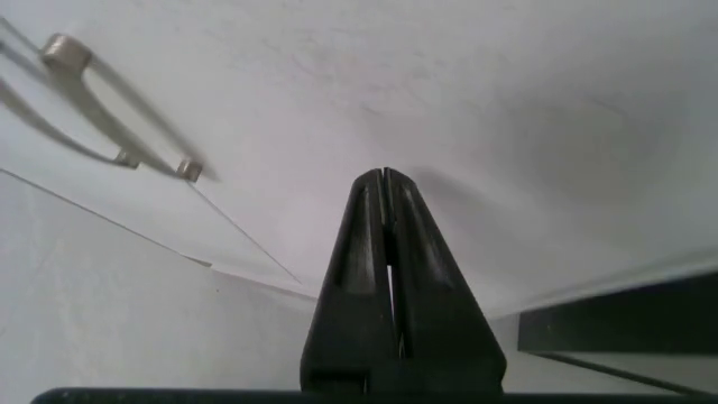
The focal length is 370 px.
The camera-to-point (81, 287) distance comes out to 105 cm.
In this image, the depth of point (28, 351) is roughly 98 cm.
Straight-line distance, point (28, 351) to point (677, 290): 141 cm.
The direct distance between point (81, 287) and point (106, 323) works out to 15 cm.
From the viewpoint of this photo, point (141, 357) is 95 cm away.
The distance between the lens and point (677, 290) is 43 cm.
